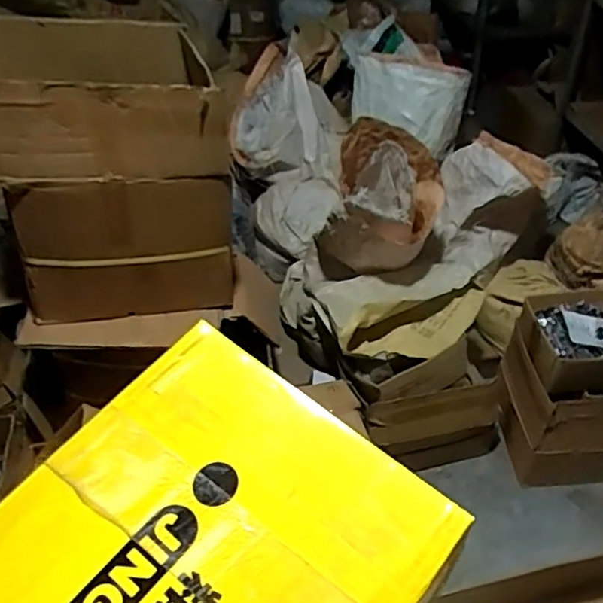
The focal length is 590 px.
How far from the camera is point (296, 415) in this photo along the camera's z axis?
268mm

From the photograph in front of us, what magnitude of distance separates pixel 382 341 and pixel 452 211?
0.46 meters

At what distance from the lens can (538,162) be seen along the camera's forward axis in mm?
1746

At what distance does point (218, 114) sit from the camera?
1.09 m

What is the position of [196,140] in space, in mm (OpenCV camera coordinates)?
(-177, -270, 1115)

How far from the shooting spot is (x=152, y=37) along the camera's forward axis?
3.963 ft

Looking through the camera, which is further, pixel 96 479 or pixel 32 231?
pixel 32 231

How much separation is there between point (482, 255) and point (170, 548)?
162.9 centimetres

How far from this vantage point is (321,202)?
6.419ft

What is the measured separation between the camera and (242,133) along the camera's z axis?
203.2cm

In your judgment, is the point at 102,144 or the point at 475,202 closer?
the point at 102,144

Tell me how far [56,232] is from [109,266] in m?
0.11

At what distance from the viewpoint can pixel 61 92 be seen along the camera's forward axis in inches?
39.80

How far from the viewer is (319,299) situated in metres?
1.65

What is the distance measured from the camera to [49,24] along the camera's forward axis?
3.900ft

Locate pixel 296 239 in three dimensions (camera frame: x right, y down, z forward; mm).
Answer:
(-9, -188, 1960)

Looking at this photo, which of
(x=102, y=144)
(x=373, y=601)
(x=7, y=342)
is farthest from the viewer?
(x=7, y=342)

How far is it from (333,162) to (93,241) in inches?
47.94

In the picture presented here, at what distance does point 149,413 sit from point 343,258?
1.38m

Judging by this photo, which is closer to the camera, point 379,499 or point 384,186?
point 379,499

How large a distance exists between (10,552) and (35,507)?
0.067 feet

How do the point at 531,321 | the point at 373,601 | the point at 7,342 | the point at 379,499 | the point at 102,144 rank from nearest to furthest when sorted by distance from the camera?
the point at 373,601 → the point at 379,499 → the point at 102,144 → the point at 7,342 → the point at 531,321

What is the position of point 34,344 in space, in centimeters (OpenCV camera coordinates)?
(-53.6, 9.5, 125.7)
